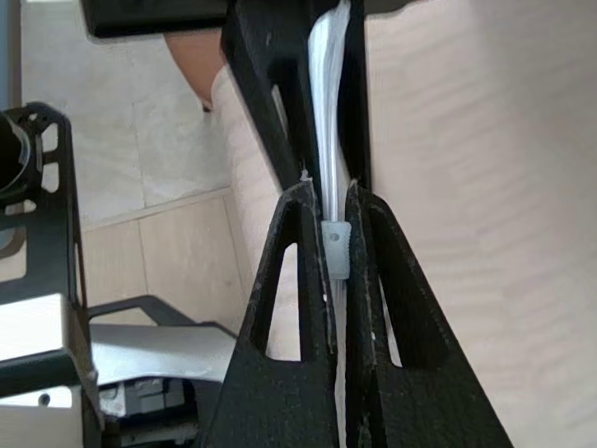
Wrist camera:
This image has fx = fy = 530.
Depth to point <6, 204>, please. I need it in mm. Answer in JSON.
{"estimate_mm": 534}

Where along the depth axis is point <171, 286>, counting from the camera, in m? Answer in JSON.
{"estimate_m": 1.167}

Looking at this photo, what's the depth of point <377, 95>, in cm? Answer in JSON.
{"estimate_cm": 35.1}

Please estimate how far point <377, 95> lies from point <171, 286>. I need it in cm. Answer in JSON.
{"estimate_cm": 90.8}

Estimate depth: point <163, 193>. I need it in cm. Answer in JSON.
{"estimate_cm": 126.4}

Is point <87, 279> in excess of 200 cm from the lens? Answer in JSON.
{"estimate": false}

